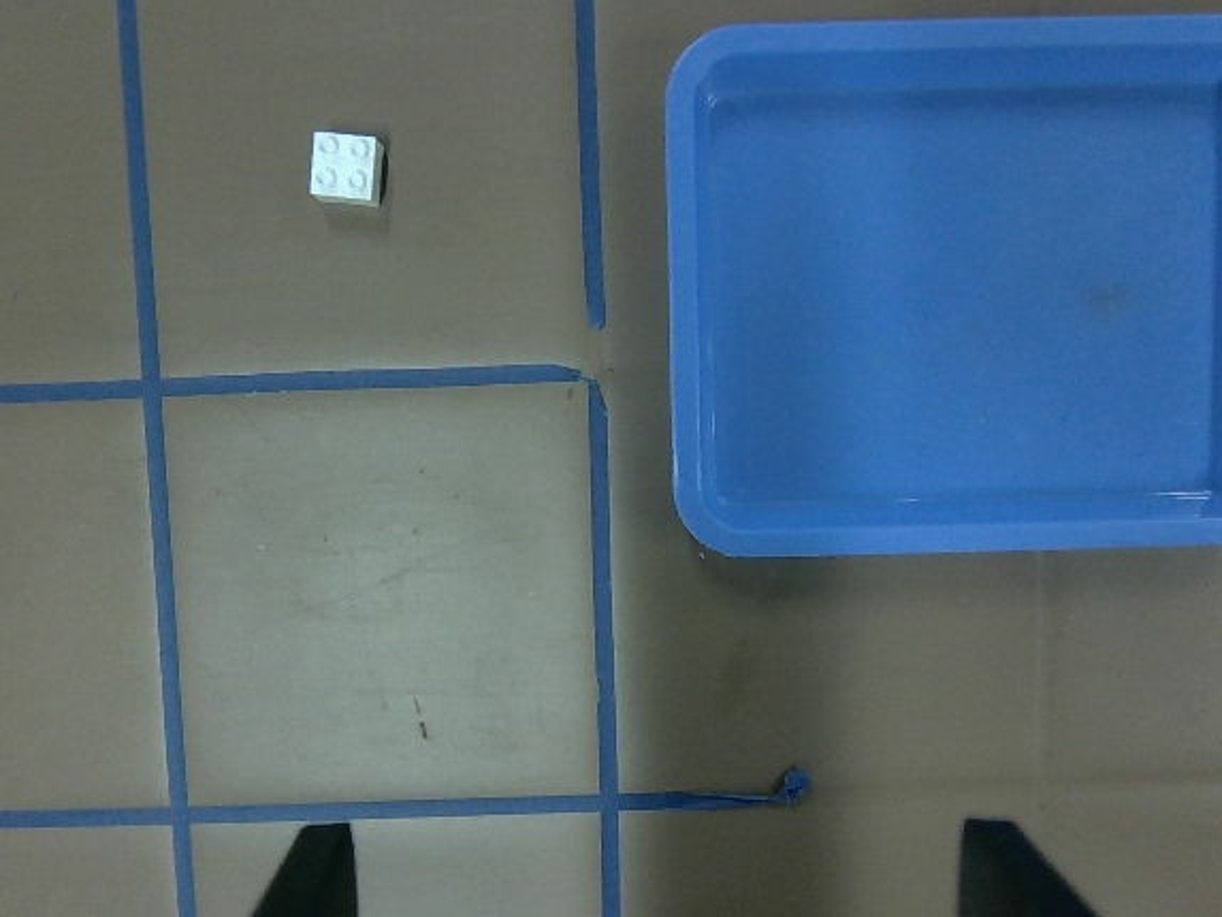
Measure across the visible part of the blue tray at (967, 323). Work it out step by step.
Physical size ≈ 26.2 cm
Opposite edges: (963, 22), (974, 549)
Size in the image = sqrt((974 - 963)^2 + (549 - 22)^2) = 527 px
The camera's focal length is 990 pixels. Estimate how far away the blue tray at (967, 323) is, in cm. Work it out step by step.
Distance = focal length * physical size / size in the image = 990 * 26.2 / 527 = 49.2 cm
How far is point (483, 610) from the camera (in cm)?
54.2
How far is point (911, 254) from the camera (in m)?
0.524
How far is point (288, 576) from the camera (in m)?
0.542
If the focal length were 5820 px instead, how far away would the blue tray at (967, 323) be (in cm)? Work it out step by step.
Distance = focal length * physical size / size in the image = 5820 * 26.2 / 527 = 289.3 cm
